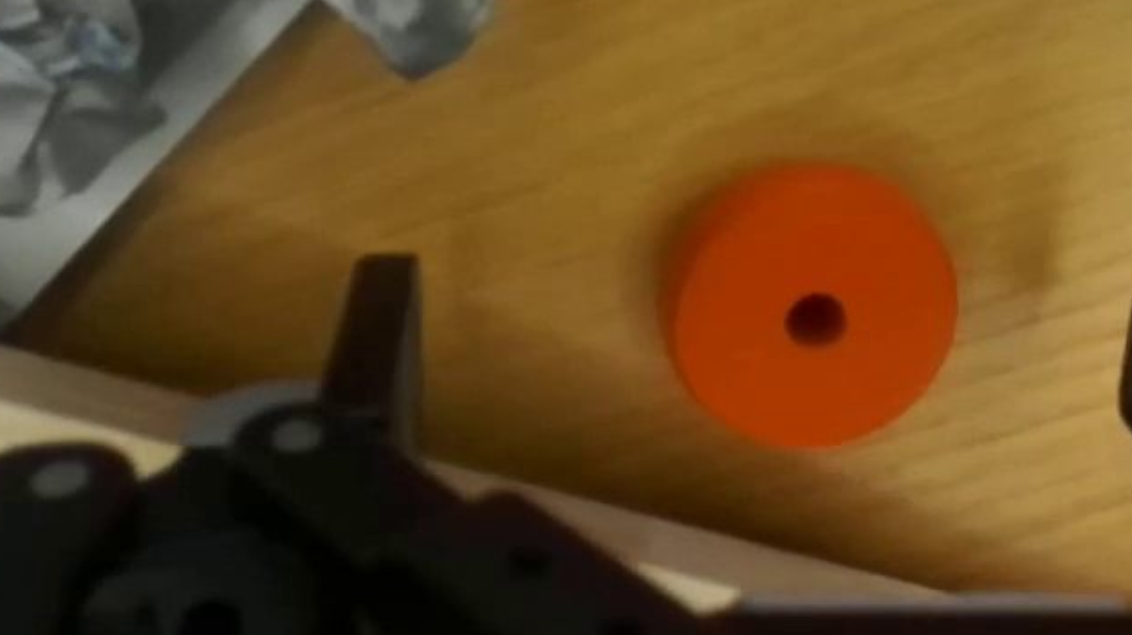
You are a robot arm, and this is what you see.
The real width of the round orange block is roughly 36 millimetres.
